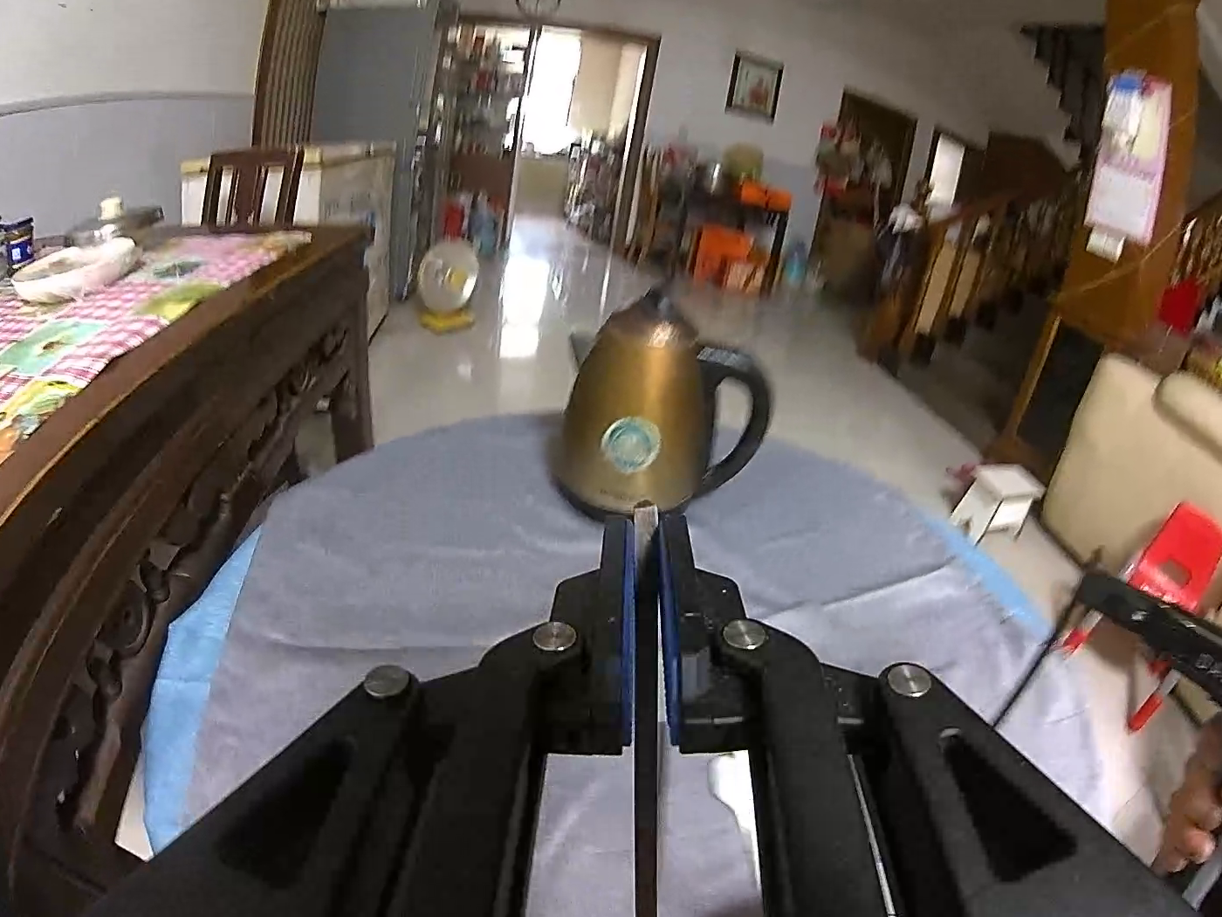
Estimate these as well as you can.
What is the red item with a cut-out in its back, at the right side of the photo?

A small chair

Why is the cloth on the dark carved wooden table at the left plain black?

It isn't plain black; it has a pink and white checked pattern with colourful pictures.

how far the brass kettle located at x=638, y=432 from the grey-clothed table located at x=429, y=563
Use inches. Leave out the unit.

9.1

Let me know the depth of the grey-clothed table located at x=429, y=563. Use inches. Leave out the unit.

17.3

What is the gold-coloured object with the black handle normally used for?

Boiling water

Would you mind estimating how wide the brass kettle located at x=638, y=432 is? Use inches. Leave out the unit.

9.0

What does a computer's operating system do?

It manages the computer's hardware and lets other programs run on it.

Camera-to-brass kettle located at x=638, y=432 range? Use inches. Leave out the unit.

19.9

